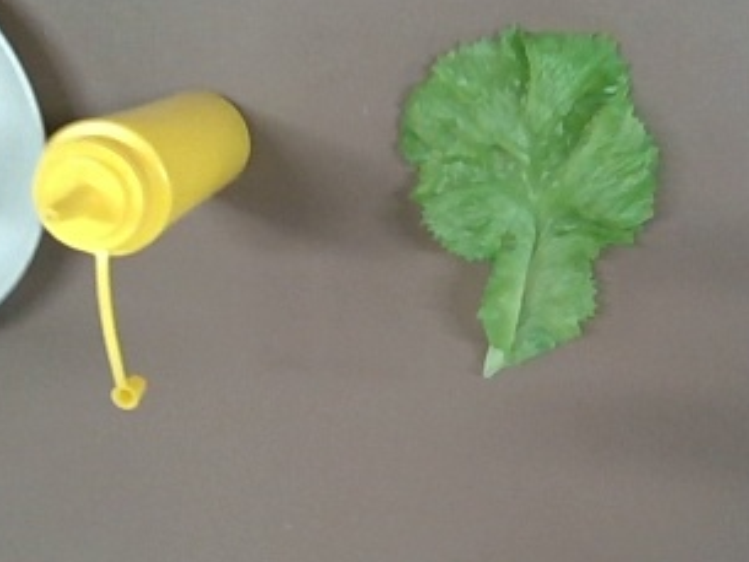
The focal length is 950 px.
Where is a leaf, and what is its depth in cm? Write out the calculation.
Location: (531, 155)
Opposite edges: (483, 39), (593, 310)
Span in the image = sqrt((593 - 483)^2 + (310 - 39)^2) = 292 px
Real span: about 13.9 cm
Distance = focal length * real span / span in the image = 950 * 13.9 / 292 = 45.2 cm
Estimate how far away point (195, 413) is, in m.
0.509
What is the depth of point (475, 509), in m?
0.520
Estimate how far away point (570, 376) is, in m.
0.493
